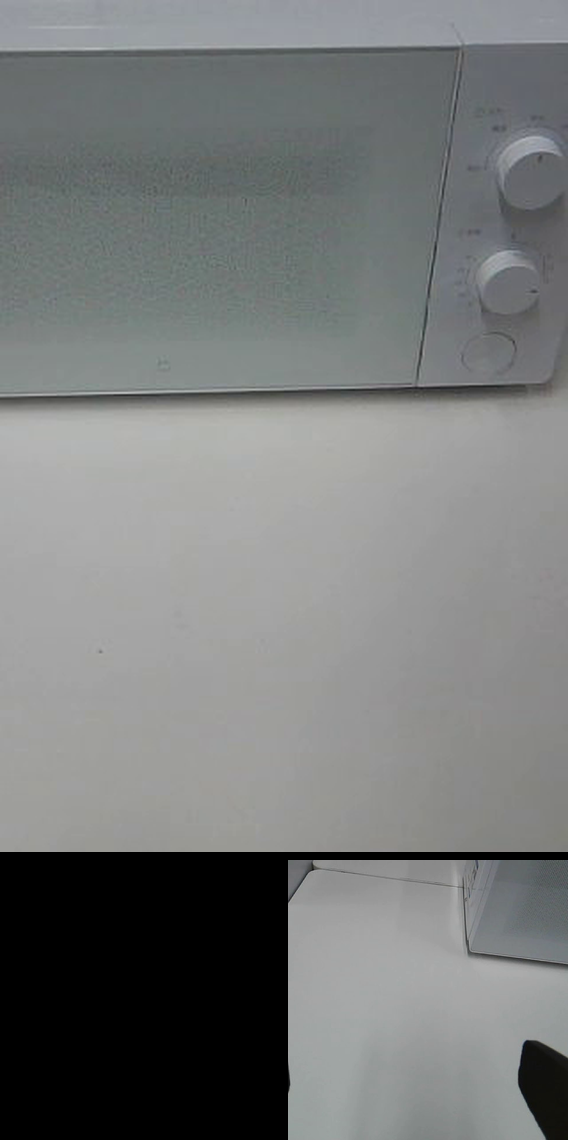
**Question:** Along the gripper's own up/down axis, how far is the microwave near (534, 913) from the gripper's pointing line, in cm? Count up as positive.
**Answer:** +1.9

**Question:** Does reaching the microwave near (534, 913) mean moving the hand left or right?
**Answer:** right

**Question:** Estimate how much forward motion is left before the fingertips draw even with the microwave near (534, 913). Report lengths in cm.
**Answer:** 36.9

